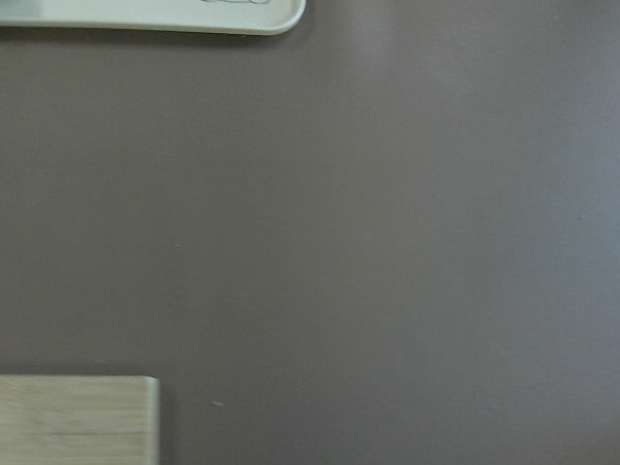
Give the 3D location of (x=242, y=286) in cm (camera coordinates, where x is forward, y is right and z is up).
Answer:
(35.0, -5.0, -4.0)

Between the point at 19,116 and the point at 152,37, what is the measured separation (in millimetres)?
121

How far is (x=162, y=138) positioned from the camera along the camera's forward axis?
0.38 meters

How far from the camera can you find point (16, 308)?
0.33 metres

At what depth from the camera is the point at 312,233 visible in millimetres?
366

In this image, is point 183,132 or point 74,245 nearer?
point 74,245

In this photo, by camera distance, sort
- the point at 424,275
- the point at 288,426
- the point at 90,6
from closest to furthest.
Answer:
the point at 288,426 < the point at 424,275 < the point at 90,6

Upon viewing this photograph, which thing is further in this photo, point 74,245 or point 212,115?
point 212,115

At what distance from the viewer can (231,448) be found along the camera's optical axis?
1.052ft

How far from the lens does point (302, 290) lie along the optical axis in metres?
0.35

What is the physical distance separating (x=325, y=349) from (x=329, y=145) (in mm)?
160

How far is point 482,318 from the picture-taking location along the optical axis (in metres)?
0.36

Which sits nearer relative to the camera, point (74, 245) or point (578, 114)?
point (74, 245)

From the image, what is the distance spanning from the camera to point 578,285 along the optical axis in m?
0.38

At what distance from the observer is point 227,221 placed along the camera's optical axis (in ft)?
1.19

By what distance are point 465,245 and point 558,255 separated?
77 millimetres

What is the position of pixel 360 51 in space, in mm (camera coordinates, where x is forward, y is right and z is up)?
(414, 43, 156)

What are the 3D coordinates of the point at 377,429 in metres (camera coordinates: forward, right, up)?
(0.333, 0.048, -0.138)

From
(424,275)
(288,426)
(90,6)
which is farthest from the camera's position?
(90,6)

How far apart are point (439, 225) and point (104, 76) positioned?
292mm

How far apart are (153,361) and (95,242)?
9.7cm

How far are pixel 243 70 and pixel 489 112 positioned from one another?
0.696 feet

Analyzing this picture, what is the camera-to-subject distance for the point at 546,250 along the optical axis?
38.1 centimetres
